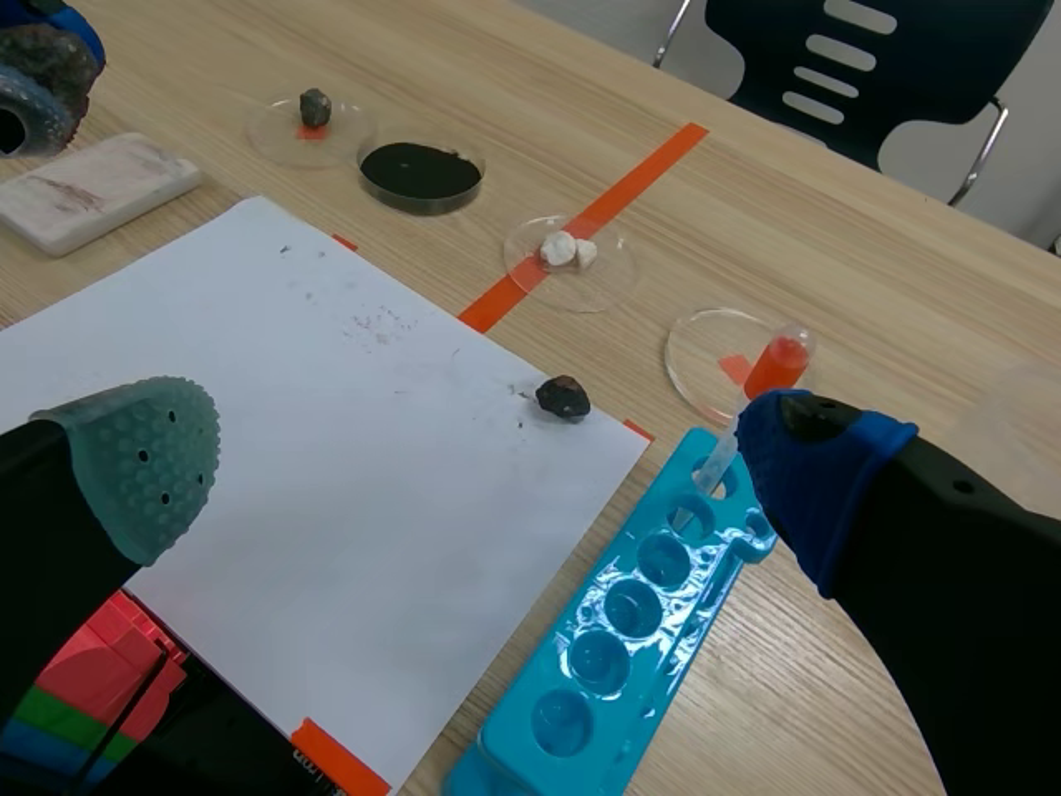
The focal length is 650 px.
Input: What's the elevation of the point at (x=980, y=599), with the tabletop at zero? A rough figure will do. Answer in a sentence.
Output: Its height is 22 cm.
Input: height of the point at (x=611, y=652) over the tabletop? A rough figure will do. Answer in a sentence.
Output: Its height is 7 cm.
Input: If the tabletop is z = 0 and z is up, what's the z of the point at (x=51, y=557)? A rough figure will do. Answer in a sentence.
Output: It's 20 cm up.
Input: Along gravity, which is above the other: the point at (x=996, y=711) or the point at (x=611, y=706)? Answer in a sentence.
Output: It's the point at (x=996, y=711).
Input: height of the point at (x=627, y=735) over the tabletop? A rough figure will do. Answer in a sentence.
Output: Its height is 7 cm.
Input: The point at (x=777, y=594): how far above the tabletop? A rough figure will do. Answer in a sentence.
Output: It's 0 cm up.
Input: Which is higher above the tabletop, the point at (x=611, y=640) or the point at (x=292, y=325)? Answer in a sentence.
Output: It's the point at (x=611, y=640).
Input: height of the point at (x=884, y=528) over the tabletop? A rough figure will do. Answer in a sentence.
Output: It's 21 cm up.
